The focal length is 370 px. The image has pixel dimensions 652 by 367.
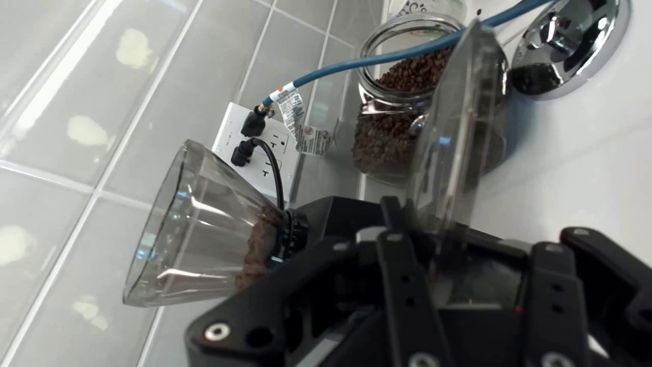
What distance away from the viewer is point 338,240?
0.122 m

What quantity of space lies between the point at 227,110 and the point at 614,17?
0.443m

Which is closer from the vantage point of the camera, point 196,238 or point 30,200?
point 196,238

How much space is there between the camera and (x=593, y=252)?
0.378 feet

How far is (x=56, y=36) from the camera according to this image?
454mm

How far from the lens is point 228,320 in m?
0.089

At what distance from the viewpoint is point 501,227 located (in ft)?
1.370

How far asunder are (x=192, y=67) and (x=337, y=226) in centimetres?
36.1

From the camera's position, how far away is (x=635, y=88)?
0.329 metres

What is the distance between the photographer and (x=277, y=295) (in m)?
0.097

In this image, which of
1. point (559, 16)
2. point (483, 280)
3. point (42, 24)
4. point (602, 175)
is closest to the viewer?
point (483, 280)

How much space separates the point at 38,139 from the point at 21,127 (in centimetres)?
2.1

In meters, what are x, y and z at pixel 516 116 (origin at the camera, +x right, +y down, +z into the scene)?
(0.225, -0.082, 0.450)

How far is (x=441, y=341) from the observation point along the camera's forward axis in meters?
0.074

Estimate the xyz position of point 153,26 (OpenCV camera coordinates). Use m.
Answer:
(-0.244, -0.221, 0.520)

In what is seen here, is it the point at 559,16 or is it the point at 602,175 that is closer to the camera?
the point at 602,175

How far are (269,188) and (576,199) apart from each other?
0.336 m
